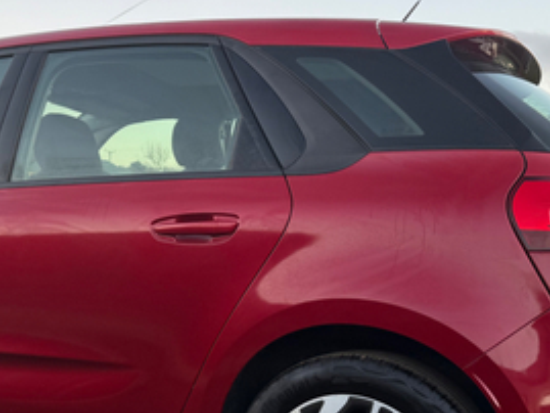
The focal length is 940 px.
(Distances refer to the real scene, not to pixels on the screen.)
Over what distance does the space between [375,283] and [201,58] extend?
3.19 feet

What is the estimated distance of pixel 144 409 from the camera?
272cm

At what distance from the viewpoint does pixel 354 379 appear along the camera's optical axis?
7.99 feet

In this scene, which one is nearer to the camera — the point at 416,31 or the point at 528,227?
the point at 528,227

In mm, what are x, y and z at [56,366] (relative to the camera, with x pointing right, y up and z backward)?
(-682, -501, -2851)

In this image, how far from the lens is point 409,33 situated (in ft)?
9.14

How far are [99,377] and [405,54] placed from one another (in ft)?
4.28

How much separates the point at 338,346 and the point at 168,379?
0.50m

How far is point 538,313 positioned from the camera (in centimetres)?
233

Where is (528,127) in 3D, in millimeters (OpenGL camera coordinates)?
(656, 203, -2551)

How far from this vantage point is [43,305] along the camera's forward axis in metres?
2.86

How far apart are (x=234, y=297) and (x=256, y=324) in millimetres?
100

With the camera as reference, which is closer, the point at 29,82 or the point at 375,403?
the point at 375,403

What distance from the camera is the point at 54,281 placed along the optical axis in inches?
112

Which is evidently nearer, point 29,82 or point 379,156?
point 379,156

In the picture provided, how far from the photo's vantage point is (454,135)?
101 inches

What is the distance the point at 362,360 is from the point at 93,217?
0.94 m

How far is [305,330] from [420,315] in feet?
1.12

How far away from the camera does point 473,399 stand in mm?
2410

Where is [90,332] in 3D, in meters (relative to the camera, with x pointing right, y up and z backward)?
(-0.56, -0.38, -2.78)

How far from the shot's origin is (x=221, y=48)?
2932mm
